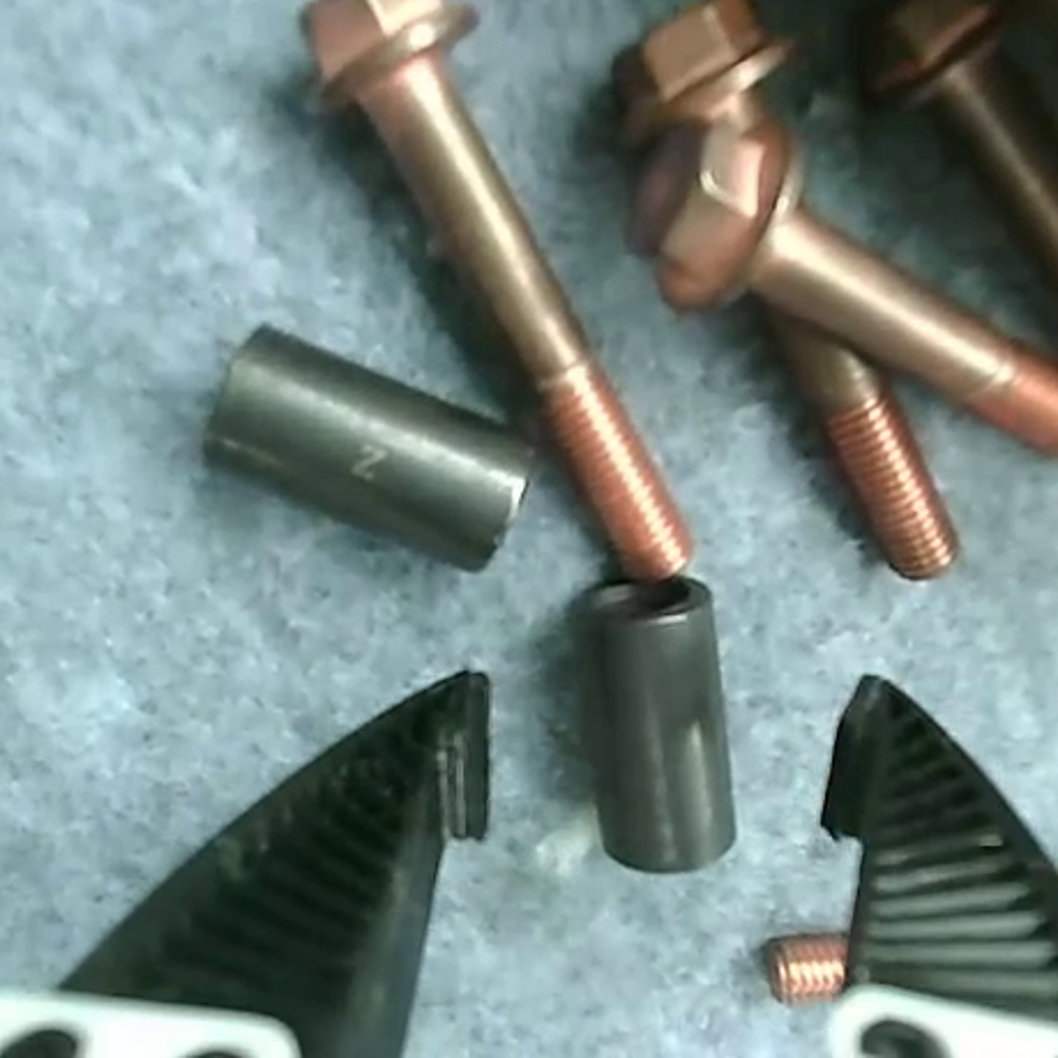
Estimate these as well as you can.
**Question:** Before I pick it up, is the dark sleeve wider than 3 centimetres? Write 1 for yes and 0 for no.
**Answer:** 0

**Question:** Quick check: how far is the copper bolts seen at x=494, y=254 from the dark sleeve seen at x=658, y=690, in centimetres? Reply in plain English.
**Answer:** My estimate is 5 centimetres.

**Question:** Depth estimate for the copper bolts, please. Measure in centimetres. Reply in plain English.
**Answer:** Somewhere near 11 centimetres.

**Question:** Tell me the distance between the camera and the dark sleeve. Measure in centimetres. Reply in plain English.
**Answer:** Looks like 12 centimetres.

**Question:** What's the biggest dimension of the dark sleeve, in centimetres? Reply in plain English.
**Answer:** That's around 4 centimetres.

